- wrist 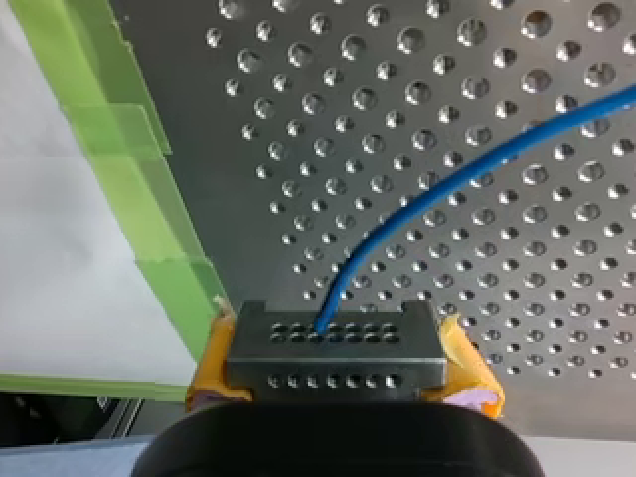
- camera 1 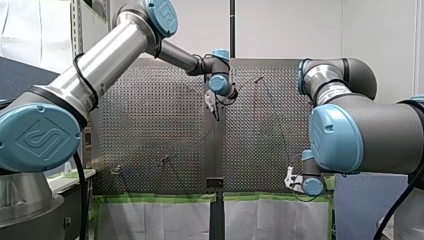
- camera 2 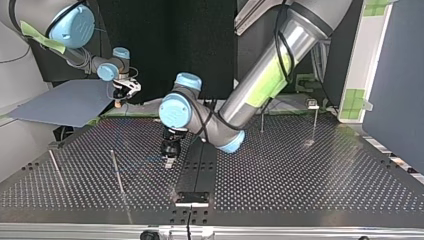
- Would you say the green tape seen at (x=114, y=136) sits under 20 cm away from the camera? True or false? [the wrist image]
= false
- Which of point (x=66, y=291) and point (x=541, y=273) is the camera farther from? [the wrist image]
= point (x=66, y=291)
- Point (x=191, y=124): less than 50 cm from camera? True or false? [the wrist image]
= true
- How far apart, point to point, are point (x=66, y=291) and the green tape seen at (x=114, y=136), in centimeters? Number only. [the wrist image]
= 13.6
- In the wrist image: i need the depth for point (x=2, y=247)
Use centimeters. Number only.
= 34.9
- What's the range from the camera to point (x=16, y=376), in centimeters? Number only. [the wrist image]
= 46.1
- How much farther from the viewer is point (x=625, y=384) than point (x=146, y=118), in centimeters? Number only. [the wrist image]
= 5.7
